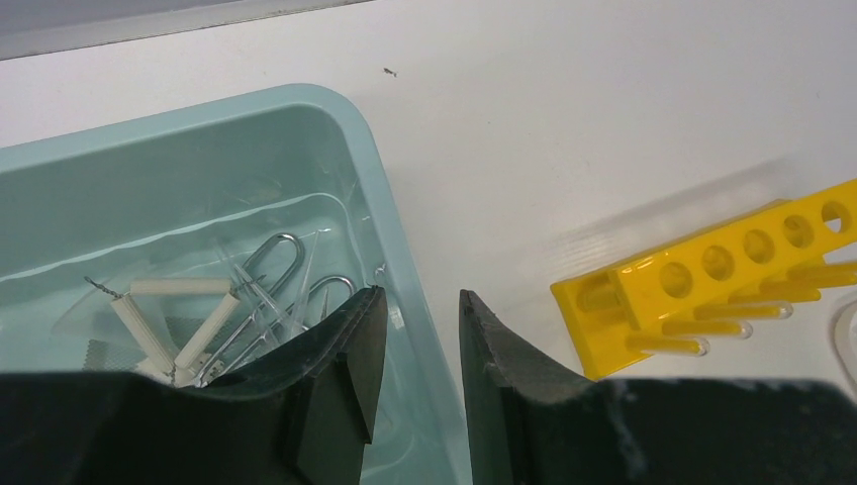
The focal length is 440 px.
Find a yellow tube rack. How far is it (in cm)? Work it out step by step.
Pixel: (679, 293)
Edge pixels: (702, 231), (741, 336)
Size in pixels = √((741 − 702)² + (336 − 231)²) = 112 px
Real size ≈ 6.8 cm
Distance from the camera = focal length × real size / size in pixels = 440 × 6.8 / 112 = 26.7 cm
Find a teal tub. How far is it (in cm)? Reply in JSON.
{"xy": [240, 167], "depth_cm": 23.1}
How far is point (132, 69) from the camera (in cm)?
34.0
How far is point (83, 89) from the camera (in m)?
0.332
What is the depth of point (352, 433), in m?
0.097
